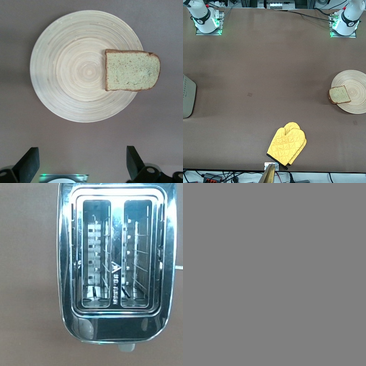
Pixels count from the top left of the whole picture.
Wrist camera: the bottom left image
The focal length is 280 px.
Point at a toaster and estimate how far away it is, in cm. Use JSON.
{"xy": [114, 246], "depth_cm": 36.7}
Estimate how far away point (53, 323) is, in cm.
57.0
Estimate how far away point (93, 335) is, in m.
0.38
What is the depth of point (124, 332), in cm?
37.9
